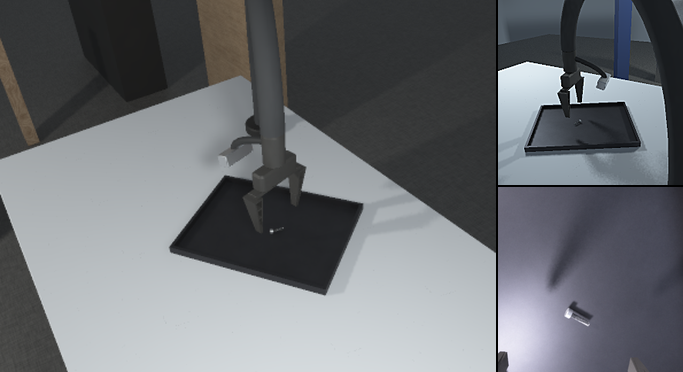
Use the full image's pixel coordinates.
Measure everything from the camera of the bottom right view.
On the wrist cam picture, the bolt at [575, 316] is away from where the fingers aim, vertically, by 0.5 inches up.
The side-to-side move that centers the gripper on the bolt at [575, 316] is 0.2 inches right.
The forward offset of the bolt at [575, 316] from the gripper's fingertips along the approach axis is 1.6 inches.
